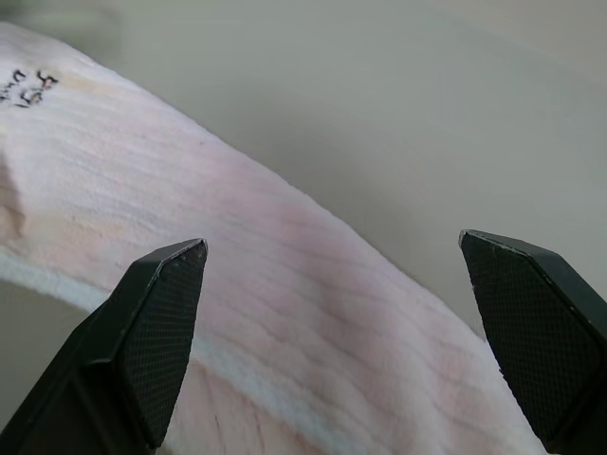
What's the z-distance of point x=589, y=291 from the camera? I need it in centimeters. 6.6 centimeters
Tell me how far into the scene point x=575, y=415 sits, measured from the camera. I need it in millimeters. 62 millimeters
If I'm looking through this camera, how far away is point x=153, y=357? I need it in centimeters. 6.8 centimeters
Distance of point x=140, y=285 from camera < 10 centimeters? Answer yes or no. yes
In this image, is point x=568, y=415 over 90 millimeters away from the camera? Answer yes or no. no
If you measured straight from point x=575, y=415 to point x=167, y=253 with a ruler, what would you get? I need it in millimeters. 83 millimeters
